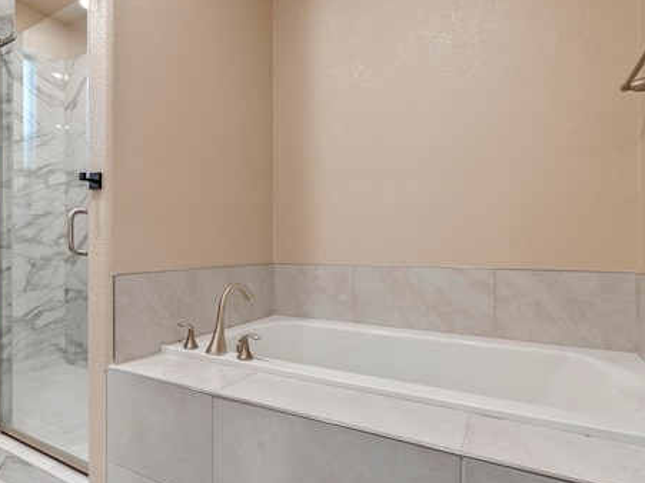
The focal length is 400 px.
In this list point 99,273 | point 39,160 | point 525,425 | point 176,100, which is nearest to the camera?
point 525,425

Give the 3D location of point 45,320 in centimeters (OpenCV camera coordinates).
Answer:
(-149, 42, 196)

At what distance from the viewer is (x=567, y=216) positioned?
152cm

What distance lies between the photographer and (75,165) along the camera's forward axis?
2.06 meters

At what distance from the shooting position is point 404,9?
1745mm

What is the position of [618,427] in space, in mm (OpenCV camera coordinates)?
(574, 367, 844)

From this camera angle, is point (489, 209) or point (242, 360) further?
point (489, 209)

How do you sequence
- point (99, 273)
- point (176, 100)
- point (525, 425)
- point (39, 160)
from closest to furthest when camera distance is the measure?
point (525, 425), point (99, 273), point (176, 100), point (39, 160)

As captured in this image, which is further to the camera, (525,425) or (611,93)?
(611,93)

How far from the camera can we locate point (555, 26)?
152 cm

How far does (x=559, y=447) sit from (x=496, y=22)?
148 centimetres

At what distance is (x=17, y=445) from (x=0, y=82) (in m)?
1.56

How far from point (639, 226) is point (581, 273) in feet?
0.74

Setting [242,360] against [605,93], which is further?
[605,93]

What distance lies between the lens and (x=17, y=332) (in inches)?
68.0

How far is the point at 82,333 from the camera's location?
1.75 meters

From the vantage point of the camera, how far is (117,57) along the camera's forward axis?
122 cm

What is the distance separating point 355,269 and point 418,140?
2.03ft

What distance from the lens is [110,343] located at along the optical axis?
3.90 feet

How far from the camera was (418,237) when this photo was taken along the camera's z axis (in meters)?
1.74

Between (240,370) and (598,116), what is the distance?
148 cm

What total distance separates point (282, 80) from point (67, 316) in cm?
167

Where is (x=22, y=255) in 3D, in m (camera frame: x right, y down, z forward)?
(-1.48, 0.07, 1.79)
